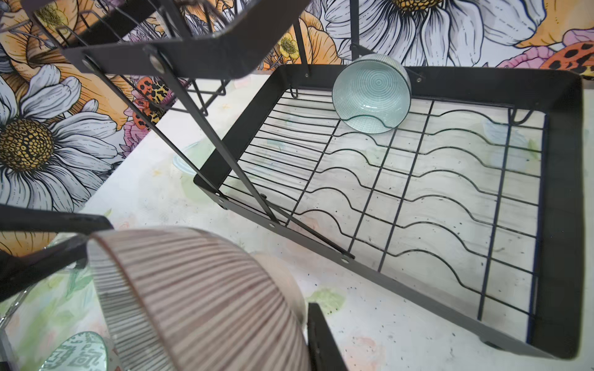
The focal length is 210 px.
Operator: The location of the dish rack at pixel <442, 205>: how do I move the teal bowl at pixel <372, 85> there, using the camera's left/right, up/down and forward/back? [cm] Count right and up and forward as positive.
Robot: [5.6, -16.4, -6.6]
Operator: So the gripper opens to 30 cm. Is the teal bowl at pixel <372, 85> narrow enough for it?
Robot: yes
